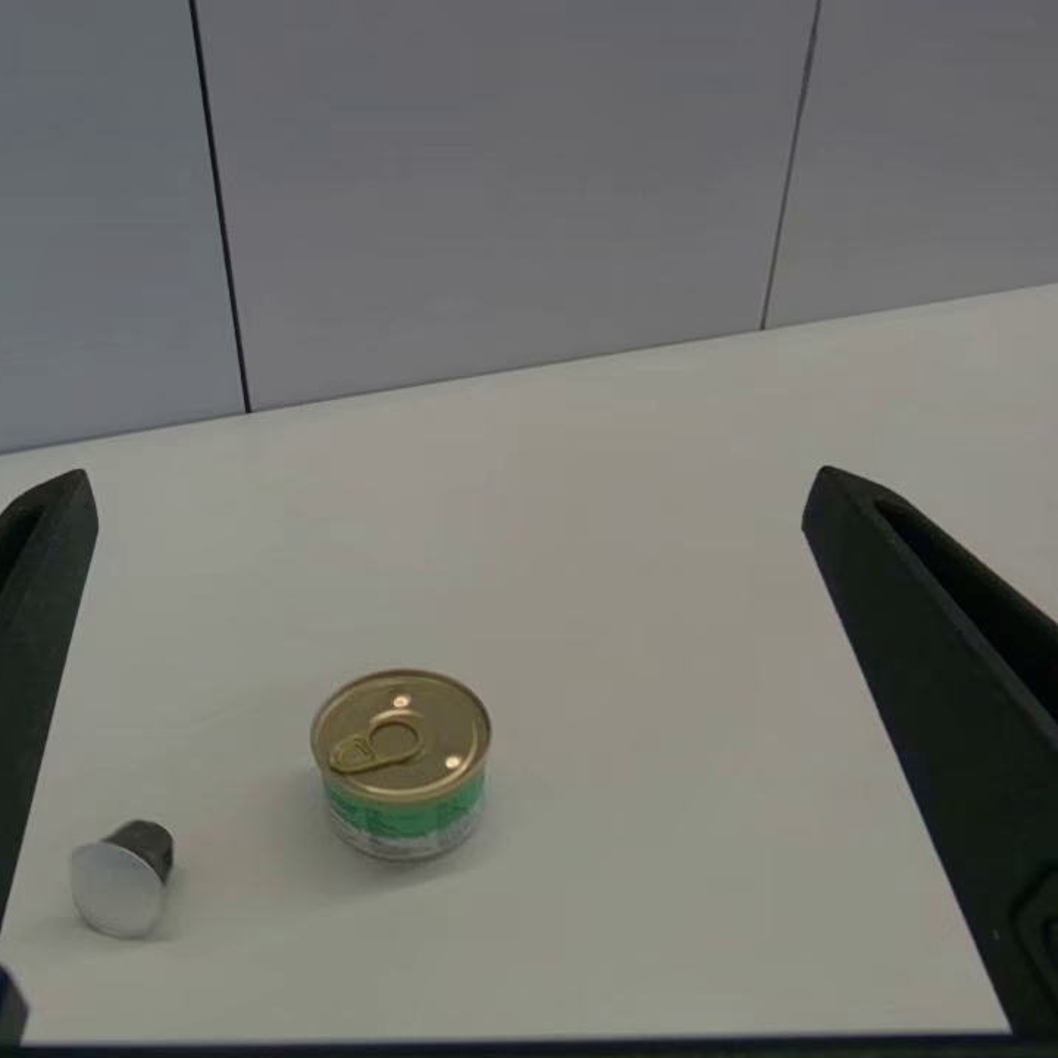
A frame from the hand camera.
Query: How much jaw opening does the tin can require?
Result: Around 2.4 in.
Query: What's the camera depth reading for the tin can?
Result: Around 14.0 in.
